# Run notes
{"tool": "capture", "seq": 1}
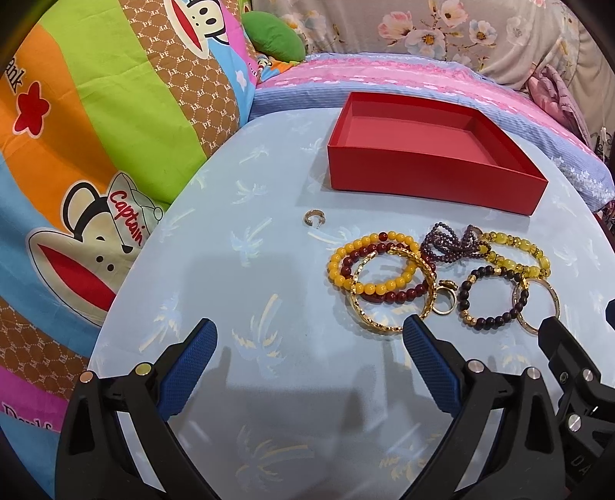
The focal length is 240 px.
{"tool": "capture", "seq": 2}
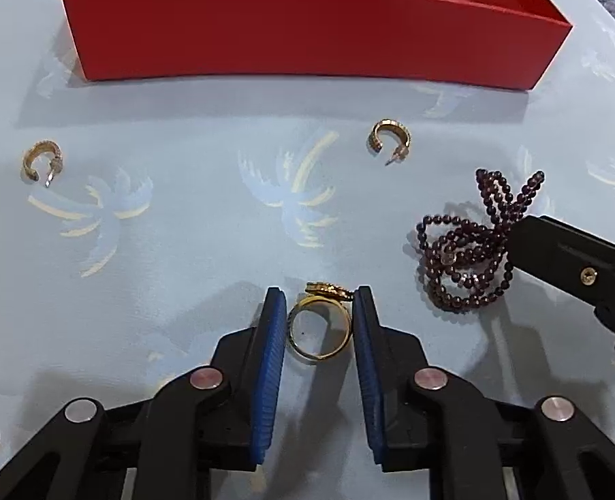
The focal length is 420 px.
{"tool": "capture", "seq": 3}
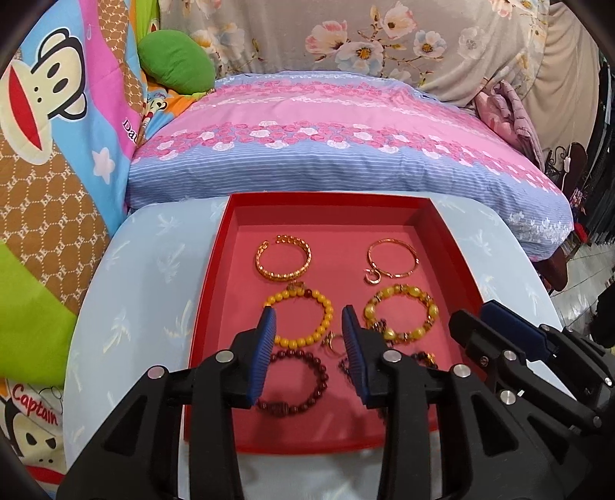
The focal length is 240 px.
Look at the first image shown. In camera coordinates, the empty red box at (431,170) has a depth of 187 millimetres.
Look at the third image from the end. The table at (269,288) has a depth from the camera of 170 millimetres.
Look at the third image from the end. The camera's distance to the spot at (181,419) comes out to 109 millimetres.
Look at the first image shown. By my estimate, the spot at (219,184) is 270 millimetres from the camera.
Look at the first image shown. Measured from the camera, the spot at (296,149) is 305 millimetres away.
